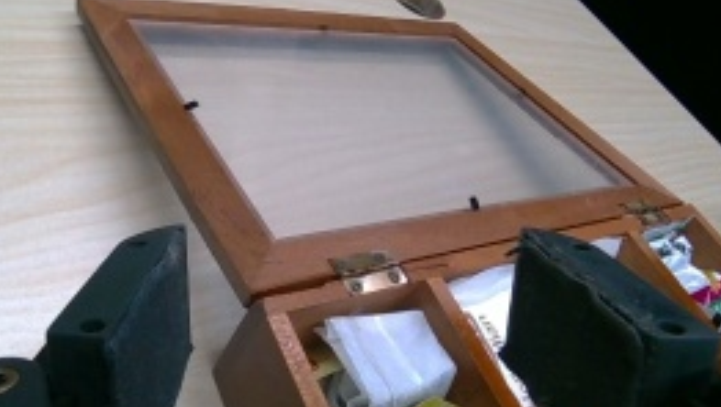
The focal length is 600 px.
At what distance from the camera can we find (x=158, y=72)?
25.1 cm

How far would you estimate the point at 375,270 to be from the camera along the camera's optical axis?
0.653 feet

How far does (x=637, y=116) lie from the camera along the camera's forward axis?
51.4 cm

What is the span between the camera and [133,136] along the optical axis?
256 millimetres

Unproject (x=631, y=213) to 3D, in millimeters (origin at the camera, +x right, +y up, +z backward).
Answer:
(129, -5, -300)

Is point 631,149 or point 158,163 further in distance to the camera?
point 631,149

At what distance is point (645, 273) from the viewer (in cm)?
27.8

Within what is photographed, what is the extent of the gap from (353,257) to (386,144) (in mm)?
132

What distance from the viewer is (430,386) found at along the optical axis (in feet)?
0.60

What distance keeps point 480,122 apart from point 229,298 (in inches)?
8.24

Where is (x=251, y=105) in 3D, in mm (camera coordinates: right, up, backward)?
(-54, 48, -294)

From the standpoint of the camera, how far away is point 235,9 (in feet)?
1.07

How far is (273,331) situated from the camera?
16.5cm

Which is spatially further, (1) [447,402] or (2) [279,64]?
(2) [279,64]

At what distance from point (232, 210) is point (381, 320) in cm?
6.1

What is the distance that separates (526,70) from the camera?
47.9cm

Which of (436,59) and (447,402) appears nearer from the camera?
(447,402)

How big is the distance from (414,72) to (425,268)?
0.647 feet

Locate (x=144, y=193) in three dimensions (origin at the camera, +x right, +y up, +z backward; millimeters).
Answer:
(-88, 4, -237)

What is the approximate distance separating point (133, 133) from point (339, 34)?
157 mm

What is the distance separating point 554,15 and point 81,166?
0.48m

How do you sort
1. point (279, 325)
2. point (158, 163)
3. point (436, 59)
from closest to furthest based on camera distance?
point (279, 325)
point (158, 163)
point (436, 59)

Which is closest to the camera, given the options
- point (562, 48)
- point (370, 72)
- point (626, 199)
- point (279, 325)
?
point (279, 325)
